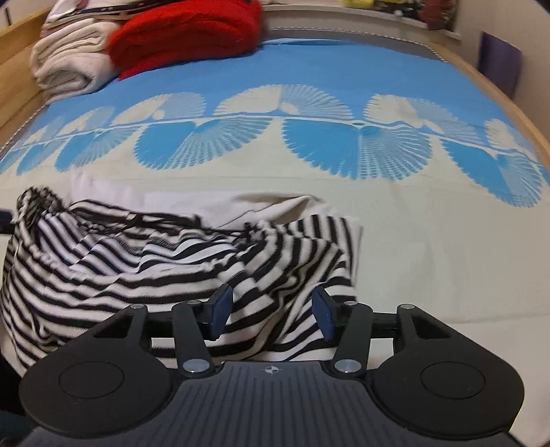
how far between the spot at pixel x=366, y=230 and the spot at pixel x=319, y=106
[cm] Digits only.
30
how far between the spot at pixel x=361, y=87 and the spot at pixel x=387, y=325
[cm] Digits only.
59
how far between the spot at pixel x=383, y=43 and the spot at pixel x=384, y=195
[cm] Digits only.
97
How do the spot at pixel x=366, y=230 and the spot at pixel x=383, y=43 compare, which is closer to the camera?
spot at pixel x=366, y=230
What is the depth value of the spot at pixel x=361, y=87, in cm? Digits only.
51
